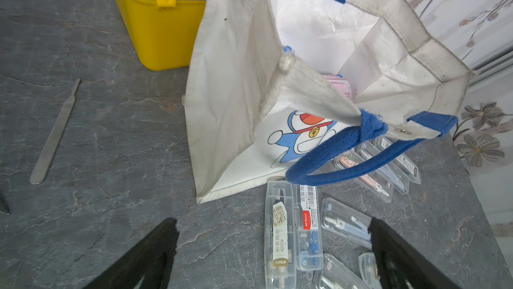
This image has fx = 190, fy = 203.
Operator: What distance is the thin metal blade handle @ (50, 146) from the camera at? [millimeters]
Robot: approx. 209 mm
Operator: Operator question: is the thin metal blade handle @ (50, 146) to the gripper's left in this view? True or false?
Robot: true
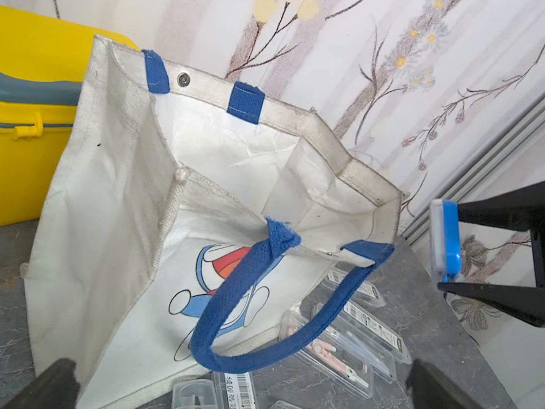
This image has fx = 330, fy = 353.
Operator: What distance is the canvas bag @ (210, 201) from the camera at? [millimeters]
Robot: approx. 168 mm
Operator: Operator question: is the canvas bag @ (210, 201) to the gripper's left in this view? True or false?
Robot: true
